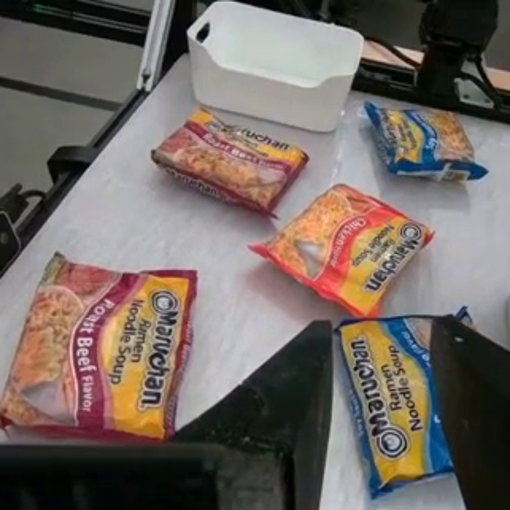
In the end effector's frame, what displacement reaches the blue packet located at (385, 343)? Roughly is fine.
right 1 in, down 6 in, forward 10 in
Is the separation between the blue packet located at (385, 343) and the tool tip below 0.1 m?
no
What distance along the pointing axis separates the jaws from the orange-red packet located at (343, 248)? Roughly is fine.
13 in
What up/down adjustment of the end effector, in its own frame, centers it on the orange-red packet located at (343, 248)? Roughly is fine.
down 4 in
